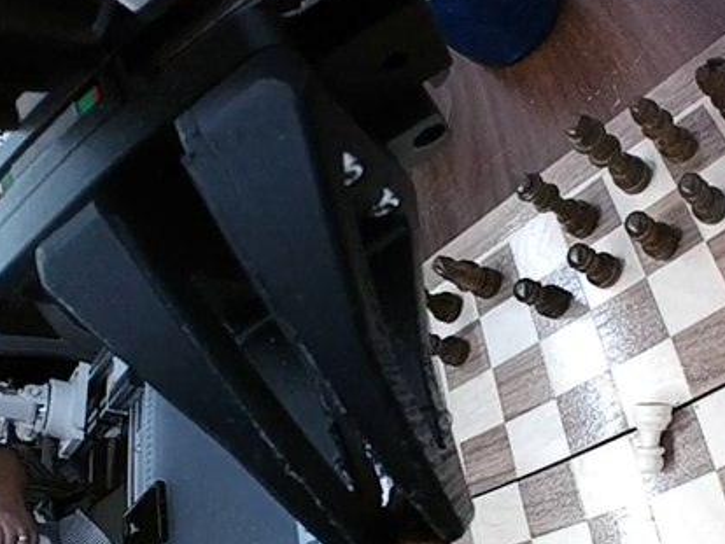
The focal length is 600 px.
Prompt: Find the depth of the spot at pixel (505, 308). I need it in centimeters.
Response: 29.3

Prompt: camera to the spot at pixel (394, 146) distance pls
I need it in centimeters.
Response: 12.7

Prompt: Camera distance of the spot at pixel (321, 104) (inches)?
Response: 3.3

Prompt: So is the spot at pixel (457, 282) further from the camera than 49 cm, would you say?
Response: no

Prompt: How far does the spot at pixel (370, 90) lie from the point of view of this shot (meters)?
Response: 0.123

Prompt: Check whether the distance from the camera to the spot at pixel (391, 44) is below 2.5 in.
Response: no

